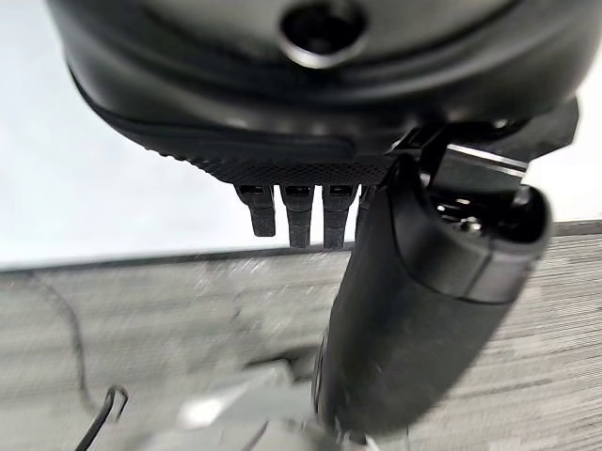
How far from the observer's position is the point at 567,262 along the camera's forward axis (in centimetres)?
76.5

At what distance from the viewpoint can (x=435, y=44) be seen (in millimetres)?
46

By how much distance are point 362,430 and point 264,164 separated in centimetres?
8.5

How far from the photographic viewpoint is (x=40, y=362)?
1.793 ft

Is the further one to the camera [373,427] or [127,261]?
[127,261]

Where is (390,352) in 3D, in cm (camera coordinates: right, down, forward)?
(1.8, 2.8, 6.9)

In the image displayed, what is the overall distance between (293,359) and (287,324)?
0.074 meters

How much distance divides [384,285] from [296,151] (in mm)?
37

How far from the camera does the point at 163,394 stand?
1.866 ft

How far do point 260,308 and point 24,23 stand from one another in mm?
531

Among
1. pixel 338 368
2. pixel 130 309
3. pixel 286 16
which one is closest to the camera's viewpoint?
pixel 286 16

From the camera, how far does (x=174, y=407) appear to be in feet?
1.865

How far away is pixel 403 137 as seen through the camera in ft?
0.203

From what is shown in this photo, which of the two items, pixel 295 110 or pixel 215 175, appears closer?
pixel 295 110

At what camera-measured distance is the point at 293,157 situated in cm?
7.0

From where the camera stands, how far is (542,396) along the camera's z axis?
69.3 centimetres

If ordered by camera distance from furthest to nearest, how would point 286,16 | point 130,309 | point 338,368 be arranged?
point 130,309
point 338,368
point 286,16

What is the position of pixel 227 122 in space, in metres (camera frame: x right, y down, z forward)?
(-0.019, -0.024, 0.061)

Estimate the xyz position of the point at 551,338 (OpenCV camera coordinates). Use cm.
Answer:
(60.1, 25.9, 72.2)

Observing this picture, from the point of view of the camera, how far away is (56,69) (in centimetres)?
24.9

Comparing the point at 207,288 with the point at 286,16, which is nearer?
the point at 286,16

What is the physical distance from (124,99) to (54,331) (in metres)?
0.714

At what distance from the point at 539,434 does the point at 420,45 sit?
3.158 ft
